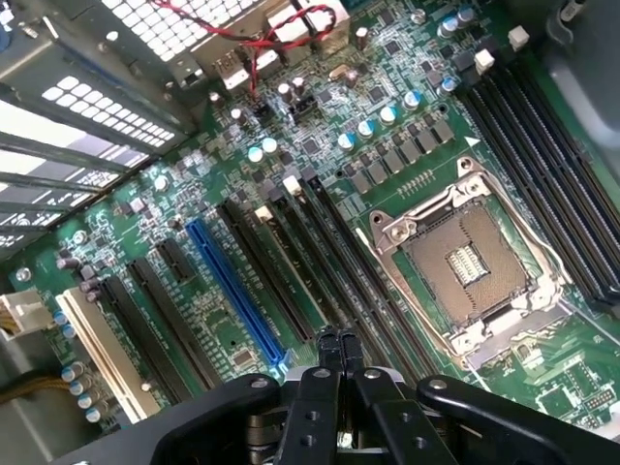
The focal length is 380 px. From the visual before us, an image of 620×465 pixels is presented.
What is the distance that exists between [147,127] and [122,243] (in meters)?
0.078

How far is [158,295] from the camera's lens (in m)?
0.212

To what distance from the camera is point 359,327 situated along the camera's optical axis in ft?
0.690

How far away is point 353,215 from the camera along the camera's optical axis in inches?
8.39

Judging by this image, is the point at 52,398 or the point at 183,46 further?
the point at 52,398

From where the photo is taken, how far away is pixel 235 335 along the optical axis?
0.219 metres

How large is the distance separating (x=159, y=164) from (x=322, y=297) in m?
0.121

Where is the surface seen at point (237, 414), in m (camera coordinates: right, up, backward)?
(-0.018, -0.044, -0.093)

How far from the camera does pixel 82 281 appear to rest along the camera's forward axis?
0.222m

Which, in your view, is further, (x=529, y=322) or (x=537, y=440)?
(x=529, y=322)

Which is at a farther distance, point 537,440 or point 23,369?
point 23,369

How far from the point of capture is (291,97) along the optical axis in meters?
0.209

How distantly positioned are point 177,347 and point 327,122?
0.151 m

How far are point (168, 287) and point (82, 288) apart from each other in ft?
0.150

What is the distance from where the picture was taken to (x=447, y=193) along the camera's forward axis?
0.207m

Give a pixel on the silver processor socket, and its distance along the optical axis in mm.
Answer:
(475, 262), 208 mm

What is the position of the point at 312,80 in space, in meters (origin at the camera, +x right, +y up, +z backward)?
(0.002, 0.087, -0.212)

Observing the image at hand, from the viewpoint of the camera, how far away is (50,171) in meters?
0.170
